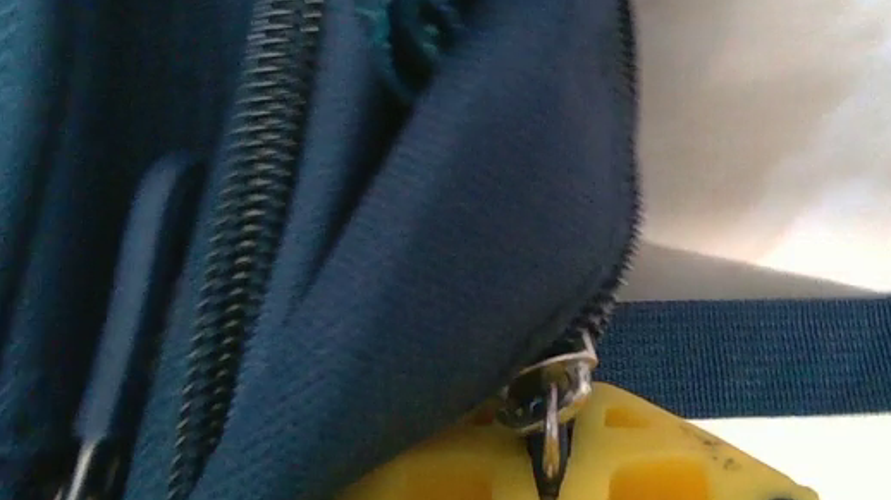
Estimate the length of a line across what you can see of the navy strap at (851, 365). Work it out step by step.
Physical size ≈ 2.4 cm
Endpoints: (847, 300), (854, 413)
Size in pixels = √((854 − 847)² + (413 − 300)²) = 113 px
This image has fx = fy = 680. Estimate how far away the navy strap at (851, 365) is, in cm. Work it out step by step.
Distance from the camera = focal length × physical size / size in pixels = 680 × 2.4 / 113 = 14.4 cm
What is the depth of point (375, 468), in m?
0.066
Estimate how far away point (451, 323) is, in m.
0.072
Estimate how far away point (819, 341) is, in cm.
14.6
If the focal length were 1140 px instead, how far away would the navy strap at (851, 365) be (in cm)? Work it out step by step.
Distance from the camera = focal length × physical size / size in pixels = 1140 × 2.4 / 113 = 24.2 cm
